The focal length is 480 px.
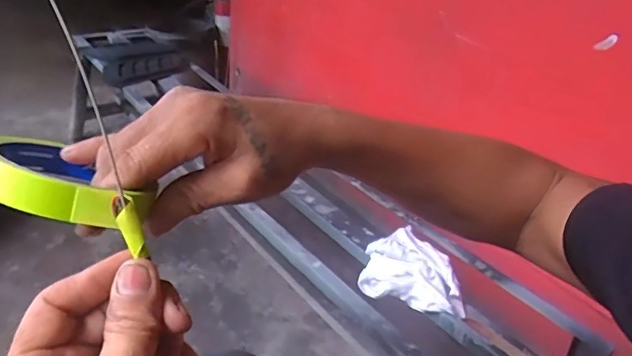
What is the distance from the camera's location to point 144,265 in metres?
0.23

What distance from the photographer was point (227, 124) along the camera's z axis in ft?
0.87

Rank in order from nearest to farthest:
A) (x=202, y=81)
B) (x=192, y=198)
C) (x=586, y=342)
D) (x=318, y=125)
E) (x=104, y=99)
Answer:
(x=192, y=198)
(x=318, y=125)
(x=586, y=342)
(x=202, y=81)
(x=104, y=99)

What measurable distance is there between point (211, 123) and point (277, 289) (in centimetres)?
97.2

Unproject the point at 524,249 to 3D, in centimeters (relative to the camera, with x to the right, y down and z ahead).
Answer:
(18.3, 6.3, 41.9)

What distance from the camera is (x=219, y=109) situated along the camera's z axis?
0.26 metres

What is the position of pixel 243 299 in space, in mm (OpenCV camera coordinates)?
(-174, 293, 1145)

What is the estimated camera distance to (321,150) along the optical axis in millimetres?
315

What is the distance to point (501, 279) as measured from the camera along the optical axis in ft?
2.58

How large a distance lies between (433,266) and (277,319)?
0.50 m

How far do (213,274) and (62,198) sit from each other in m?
1.01

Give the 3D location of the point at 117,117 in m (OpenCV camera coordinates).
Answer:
(-0.773, -0.236, 1.852)

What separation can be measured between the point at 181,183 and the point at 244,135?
47mm

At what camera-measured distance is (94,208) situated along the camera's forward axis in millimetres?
232

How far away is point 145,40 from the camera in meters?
1.66

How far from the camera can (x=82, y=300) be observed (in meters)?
0.22

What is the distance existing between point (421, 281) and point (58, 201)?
60.4 centimetres

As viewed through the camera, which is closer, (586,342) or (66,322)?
(66,322)

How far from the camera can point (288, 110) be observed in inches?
11.72

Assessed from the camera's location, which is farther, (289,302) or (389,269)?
(289,302)

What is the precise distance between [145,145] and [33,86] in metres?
2.00

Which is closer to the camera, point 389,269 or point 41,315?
point 41,315

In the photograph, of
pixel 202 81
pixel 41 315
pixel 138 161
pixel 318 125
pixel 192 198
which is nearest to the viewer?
pixel 41 315
